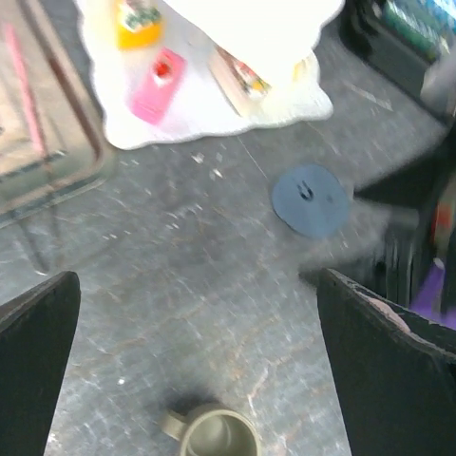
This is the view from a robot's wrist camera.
A gripper closing on the pink pastry at (152, 99) needs an opening of about 33 millimeters.
Looking through the camera, the blue smiley coaster at (309, 195) is about 448 millimeters away.
Physically, the pink pastry at (152, 99) is about 70 millimeters in length.
